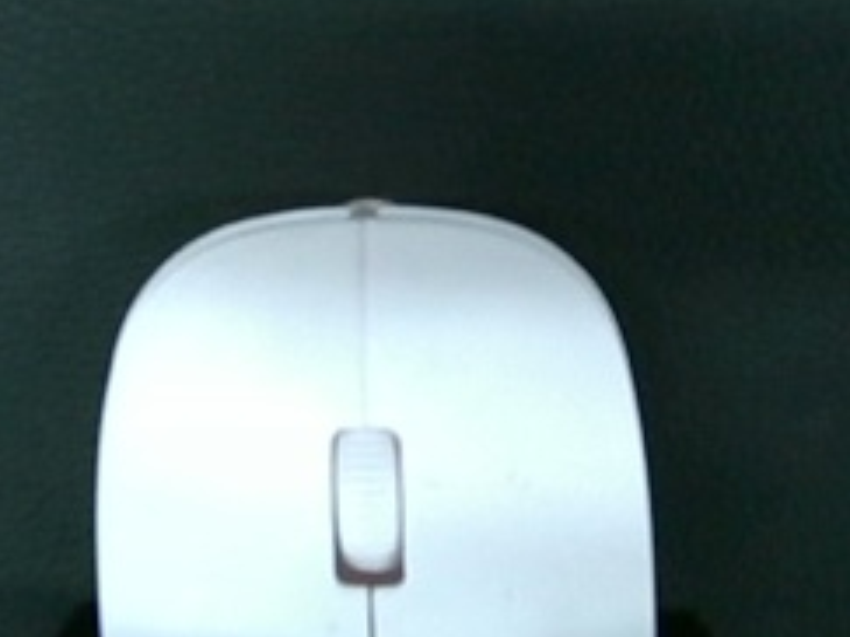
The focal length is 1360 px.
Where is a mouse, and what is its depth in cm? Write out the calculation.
Location: (379, 544)
Edges: (99, 617), (652, 617)
Apparent span = 652 − 99 = 553 px
Actual span ≈ 5.7 cm
Distance from the camera = focal length × actual span ÷ apparent span = 1360 × 5.7 ÷ 553 = 14.0 cm
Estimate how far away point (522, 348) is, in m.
0.14
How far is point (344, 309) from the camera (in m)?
0.14
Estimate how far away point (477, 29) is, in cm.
15.5
